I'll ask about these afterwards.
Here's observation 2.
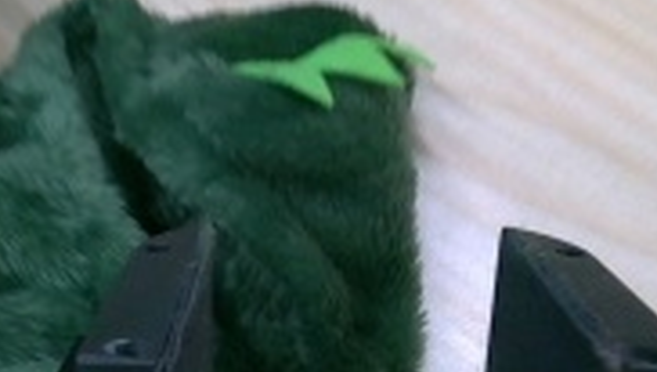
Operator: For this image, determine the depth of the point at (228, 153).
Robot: 142 millimetres.
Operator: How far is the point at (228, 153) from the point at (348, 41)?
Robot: 44 millimetres.
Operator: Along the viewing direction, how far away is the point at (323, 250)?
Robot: 141 millimetres.
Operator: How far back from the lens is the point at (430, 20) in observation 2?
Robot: 213 millimetres.
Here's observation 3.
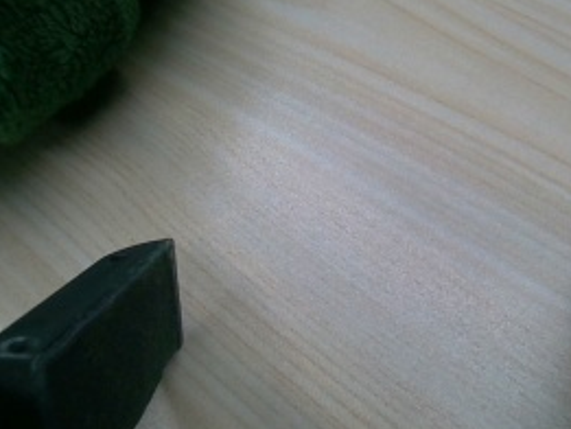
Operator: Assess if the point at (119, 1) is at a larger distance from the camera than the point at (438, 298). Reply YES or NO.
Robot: YES.
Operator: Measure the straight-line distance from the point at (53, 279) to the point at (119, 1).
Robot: 67 millimetres.
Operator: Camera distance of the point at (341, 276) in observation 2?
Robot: 142 millimetres.
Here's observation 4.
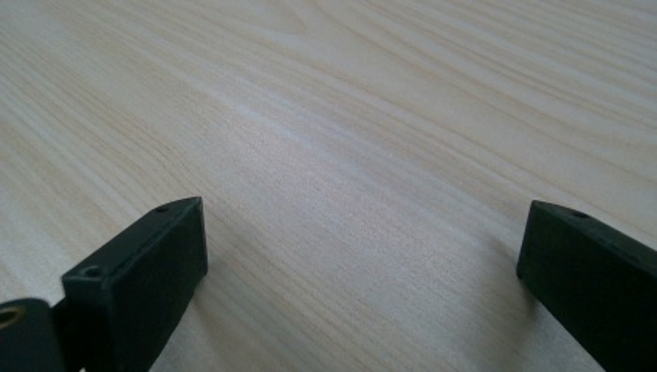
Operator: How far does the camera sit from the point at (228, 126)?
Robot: 123 millimetres.
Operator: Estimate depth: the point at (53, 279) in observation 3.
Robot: 114 millimetres.
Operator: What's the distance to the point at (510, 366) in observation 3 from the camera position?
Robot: 91 millimetres.
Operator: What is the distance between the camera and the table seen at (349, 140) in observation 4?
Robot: 120 millimetres.
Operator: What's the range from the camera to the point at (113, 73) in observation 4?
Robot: 135 millimetres.
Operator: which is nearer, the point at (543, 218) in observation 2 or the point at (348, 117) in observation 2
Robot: The point at (348, 117) in observation 2.
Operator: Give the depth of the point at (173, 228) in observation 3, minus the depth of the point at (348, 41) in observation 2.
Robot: -55 millimetres.
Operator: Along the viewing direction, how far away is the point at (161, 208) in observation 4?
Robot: 76 millimetres.
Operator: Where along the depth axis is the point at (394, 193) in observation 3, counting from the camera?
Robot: 113 millimetres.
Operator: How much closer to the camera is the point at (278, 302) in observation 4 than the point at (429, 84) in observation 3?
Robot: 32 millimetres.
